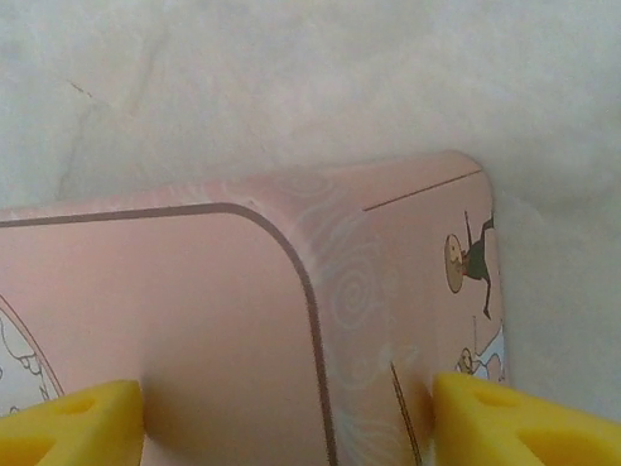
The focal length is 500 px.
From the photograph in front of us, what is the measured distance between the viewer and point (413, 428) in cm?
8.6

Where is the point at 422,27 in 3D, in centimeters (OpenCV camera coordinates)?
(3.0, -5.6, 13.6)

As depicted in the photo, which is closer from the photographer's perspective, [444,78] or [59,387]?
[59,387]

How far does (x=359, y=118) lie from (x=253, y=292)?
9.5 centimetres

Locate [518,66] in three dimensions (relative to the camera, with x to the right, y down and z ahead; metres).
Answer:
(0.051, -0.042, 0.125)

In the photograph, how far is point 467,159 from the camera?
0.133m

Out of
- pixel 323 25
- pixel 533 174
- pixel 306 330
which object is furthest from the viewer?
pixel 323 25

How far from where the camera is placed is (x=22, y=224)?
0.351ft

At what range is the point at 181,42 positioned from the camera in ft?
0.611

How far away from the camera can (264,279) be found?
0.069 m

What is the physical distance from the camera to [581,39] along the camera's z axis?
0.117m

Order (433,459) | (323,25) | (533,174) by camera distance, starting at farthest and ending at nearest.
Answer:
(323,25) > (533,174) > (433,459)

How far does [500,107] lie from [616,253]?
45 millimetres

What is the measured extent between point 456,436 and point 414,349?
1.5 centimetres

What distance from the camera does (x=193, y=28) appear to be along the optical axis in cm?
18.1

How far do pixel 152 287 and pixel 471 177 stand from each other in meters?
0.083

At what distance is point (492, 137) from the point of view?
0.132m

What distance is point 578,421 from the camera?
75mm

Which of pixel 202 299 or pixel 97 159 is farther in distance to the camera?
pixel 97 159

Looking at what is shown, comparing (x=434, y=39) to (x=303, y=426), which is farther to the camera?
(x=434, y=39)

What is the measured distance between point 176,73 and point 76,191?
0.098 meters

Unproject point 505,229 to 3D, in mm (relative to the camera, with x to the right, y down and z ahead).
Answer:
(51, -1, 135)

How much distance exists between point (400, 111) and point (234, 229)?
0.090 m
